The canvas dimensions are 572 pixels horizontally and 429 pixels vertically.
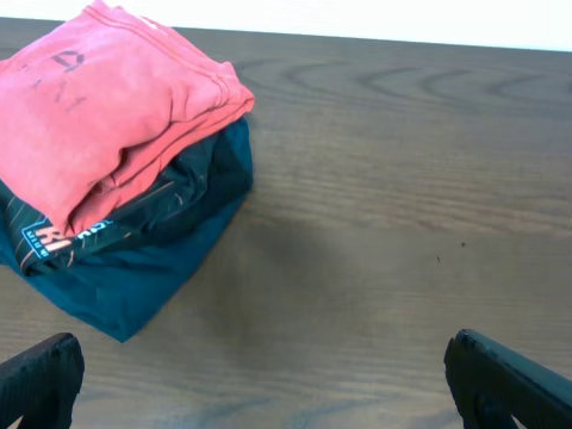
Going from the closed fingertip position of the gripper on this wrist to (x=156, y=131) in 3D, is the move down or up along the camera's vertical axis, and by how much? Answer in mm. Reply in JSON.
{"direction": "up", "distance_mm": 104}

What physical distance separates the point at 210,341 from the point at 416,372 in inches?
7.92

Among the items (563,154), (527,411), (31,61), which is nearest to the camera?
(527,411)

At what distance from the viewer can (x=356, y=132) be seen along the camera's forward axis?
527 mm

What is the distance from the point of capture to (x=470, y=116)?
0.562 meters

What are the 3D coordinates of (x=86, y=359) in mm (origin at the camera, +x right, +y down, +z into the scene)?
(-187, 136, 351)

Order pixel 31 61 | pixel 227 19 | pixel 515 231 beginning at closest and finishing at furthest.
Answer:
1. pixel 31 61
2. pixel 515 231
3. pixel 227 19

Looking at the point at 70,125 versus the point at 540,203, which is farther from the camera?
the point at 540,203

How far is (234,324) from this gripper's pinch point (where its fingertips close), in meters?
0.300

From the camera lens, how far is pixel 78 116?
296 millimetres

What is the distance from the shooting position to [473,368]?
0.285 ft

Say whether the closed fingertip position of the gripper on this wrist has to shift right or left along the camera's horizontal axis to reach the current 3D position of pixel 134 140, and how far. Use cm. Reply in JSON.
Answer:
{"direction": "left", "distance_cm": 11.5}

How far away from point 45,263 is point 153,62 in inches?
7.65

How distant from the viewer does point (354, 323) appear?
396 mm

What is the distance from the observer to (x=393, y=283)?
16.61 inches

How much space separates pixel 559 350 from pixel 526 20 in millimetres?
496

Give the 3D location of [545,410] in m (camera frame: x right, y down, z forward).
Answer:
(0.043, 0.033, 0.066)

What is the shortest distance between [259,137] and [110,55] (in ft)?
0.717

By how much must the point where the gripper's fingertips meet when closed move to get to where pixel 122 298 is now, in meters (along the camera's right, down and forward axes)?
(-0.136, 0.039, 0.232)

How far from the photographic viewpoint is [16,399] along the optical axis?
0.068m

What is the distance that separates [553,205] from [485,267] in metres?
0.142

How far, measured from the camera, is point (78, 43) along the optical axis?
1.099 ft

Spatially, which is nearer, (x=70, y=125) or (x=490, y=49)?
(x=70, y=125)

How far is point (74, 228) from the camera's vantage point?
0.297 meters

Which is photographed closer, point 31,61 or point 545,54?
point 31,61

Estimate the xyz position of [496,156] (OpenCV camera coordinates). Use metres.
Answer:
(0.279, -0.077, 0.528)

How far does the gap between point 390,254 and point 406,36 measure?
393 millimetres
